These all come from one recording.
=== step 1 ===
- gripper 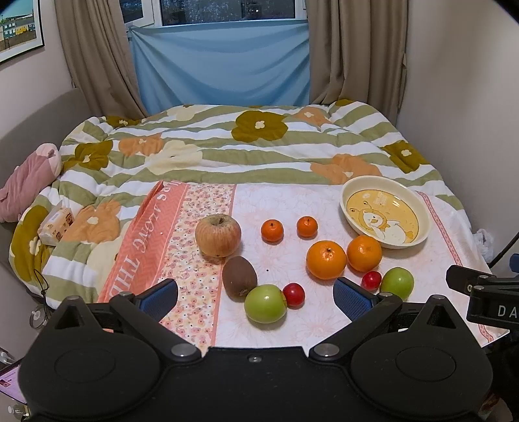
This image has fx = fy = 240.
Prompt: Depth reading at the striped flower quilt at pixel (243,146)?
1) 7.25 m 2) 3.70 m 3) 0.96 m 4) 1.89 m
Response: 3) 0.96 m

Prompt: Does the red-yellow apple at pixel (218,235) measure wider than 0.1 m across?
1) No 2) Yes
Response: 1) No

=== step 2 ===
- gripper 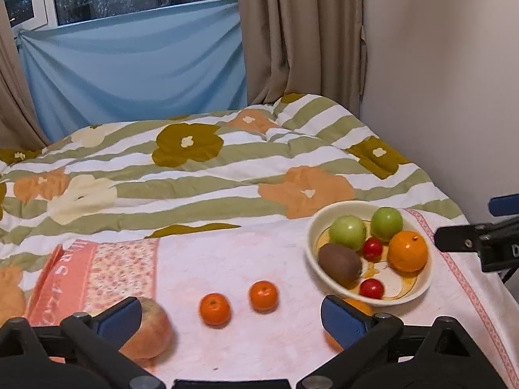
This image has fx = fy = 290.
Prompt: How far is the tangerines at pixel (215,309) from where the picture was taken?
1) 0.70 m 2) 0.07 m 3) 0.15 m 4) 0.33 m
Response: 4) 0.33 m

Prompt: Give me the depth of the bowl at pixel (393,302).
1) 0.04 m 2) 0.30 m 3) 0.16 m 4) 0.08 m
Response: 2) 0.30 m

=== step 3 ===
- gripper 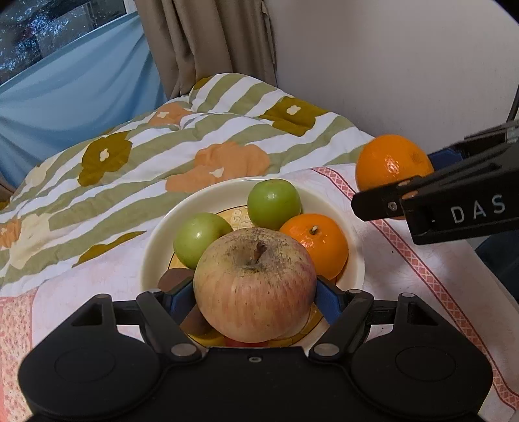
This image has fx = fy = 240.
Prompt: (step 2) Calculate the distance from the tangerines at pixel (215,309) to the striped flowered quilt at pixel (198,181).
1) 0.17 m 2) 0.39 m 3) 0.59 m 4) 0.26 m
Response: 3) 0.59 m

